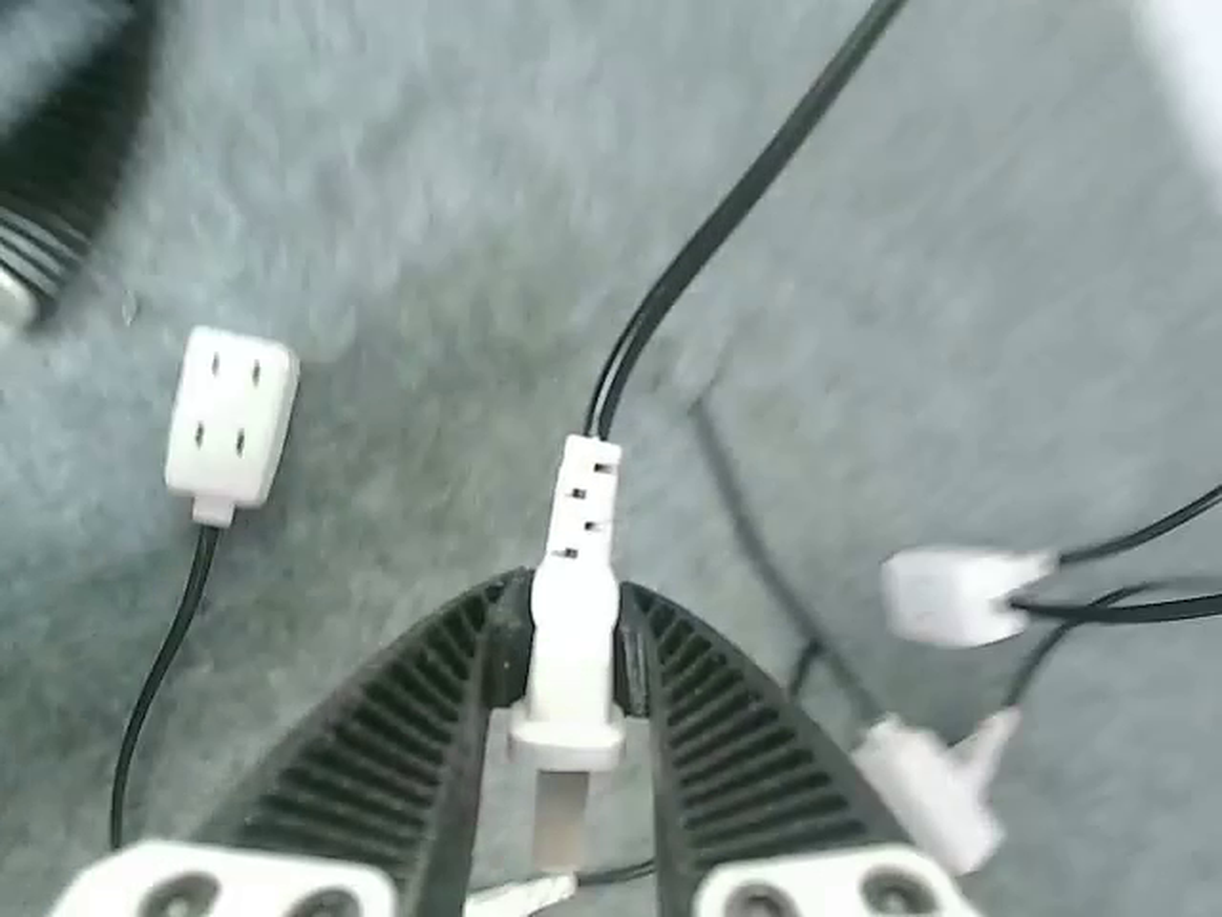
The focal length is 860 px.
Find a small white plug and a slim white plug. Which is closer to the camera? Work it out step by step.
Small white plug: at (235, 396), depth ≈ 26.6 cm
Slim white plug: at (566, 726), depth ≈ 11.2 cm
Compare the depths: 11.2 < 26.6
Closer: slim white plug
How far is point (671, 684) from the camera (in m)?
0.10
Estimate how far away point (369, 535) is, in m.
0.29
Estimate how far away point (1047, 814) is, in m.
0.34
